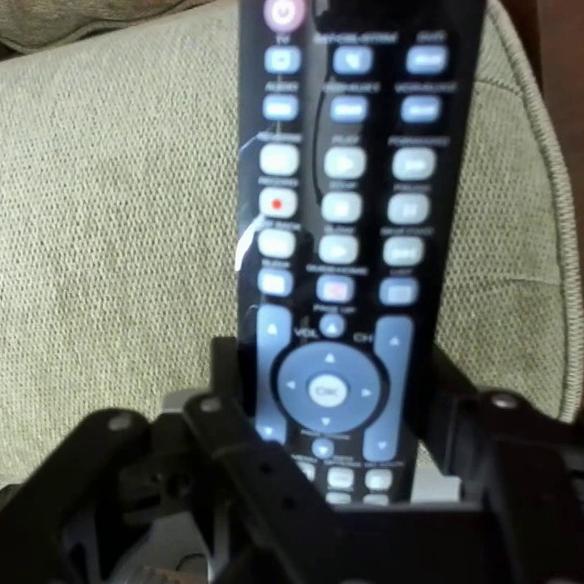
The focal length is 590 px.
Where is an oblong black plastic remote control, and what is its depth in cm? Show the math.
Position in the image: (350, 251)
Edges: (238, 249), (446, 252)
Apparent size = sqrt((446 - 238)**2 + (252 - 249)**2) = 208 px
Physical size ~ 4.7 cm
Distance = focal length * physical size / apparent size = 590 * 4.7 / 208 = 13.3 cm
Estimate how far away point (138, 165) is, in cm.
30.6
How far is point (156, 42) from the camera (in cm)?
35.5
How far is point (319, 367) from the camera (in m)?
0.147
